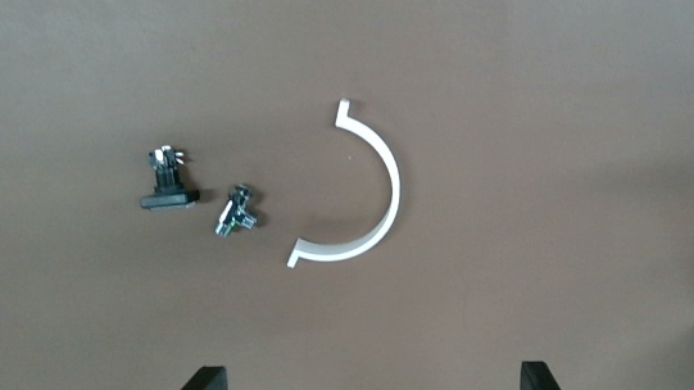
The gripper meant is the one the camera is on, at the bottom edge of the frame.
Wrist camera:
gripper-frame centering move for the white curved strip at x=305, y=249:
left: 10.3 cm; down: 4.0 cm
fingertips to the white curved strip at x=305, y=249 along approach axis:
38.4 cm
